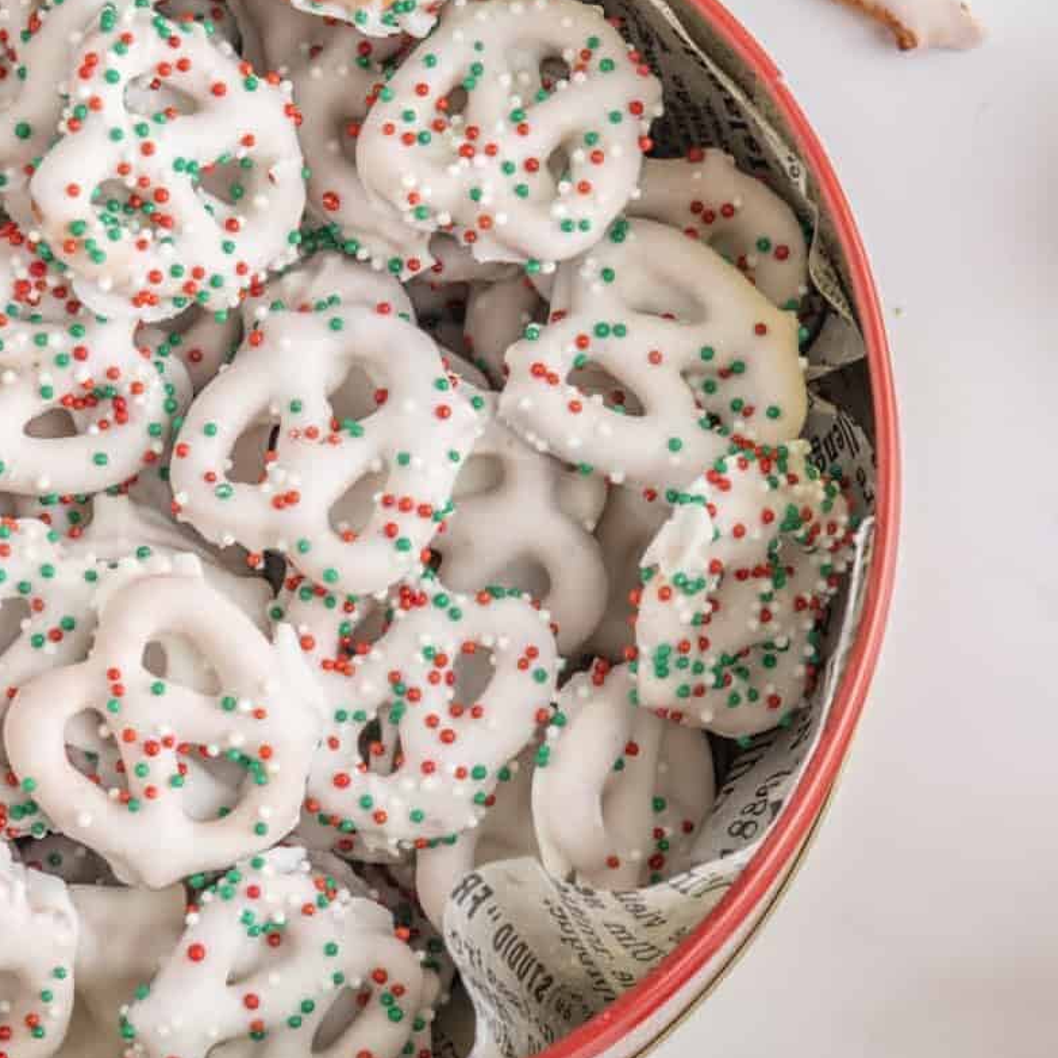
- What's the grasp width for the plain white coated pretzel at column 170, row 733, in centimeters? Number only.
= 3.8
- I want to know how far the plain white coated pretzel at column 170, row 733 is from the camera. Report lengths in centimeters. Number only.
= 45.8
